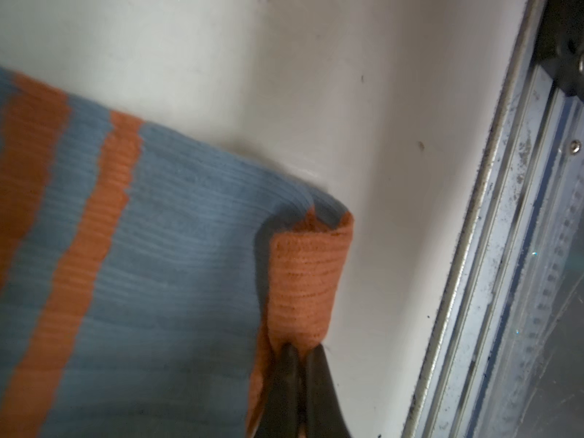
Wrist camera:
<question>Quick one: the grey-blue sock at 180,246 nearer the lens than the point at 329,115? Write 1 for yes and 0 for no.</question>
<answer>1</answer>
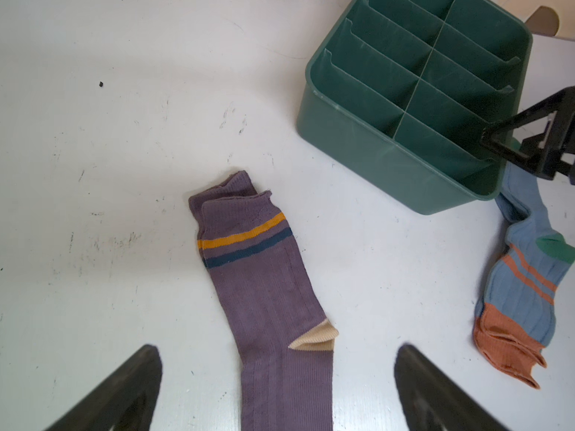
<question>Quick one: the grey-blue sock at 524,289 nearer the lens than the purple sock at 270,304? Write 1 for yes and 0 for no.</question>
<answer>0</answer>
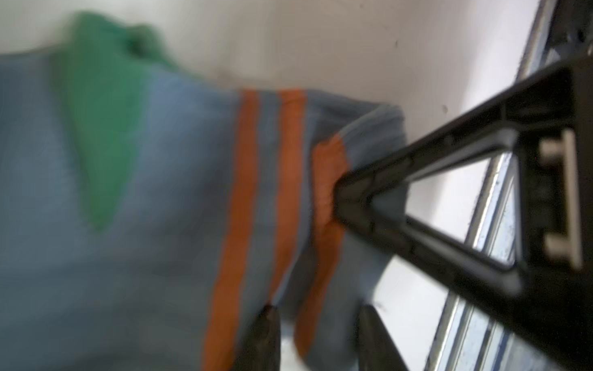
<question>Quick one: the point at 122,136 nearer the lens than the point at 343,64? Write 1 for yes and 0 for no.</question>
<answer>1</answer>
